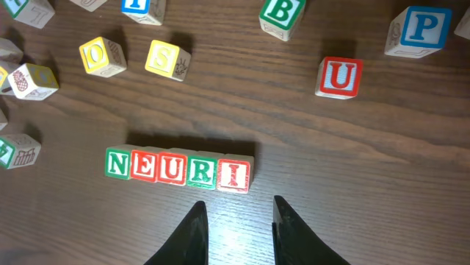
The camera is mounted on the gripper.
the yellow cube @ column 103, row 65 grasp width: 0.041 meters.
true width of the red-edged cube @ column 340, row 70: 0.033 meters.
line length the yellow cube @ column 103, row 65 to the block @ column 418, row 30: 0.281 meters.
